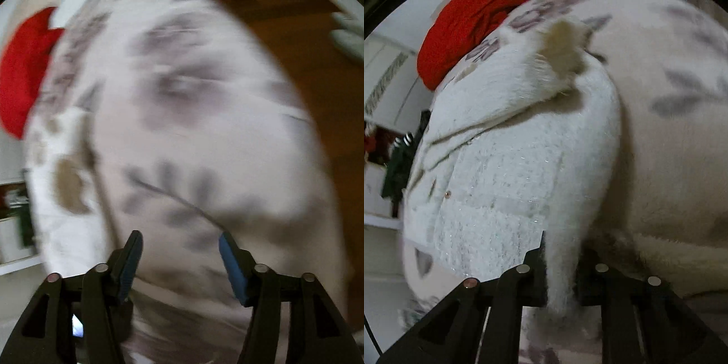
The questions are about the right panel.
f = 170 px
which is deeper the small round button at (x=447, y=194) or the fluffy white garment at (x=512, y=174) The small round button.
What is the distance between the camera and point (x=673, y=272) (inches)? Approx. 3.2 in.
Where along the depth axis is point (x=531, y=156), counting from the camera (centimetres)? Approx. 16.5 cm.
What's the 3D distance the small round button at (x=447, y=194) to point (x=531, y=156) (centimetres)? Approx. 16.3 cm.
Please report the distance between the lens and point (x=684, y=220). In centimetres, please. Approx. 8.9 cm.
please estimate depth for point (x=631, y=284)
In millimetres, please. Approx. 64 mm.
